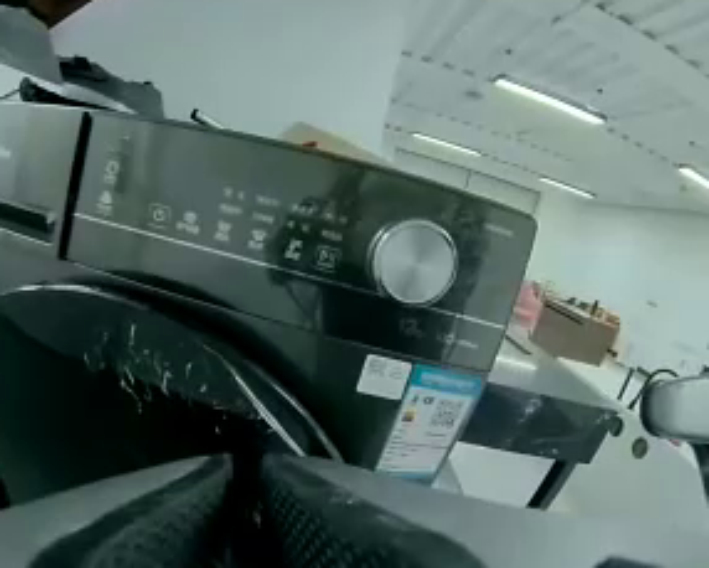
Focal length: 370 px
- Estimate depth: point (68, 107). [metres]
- 0.243 m
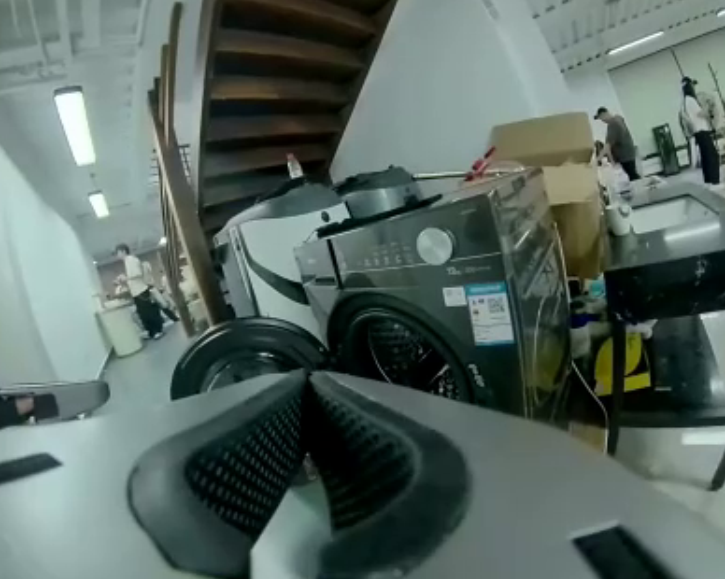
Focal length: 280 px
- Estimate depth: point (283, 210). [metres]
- 1.159 m
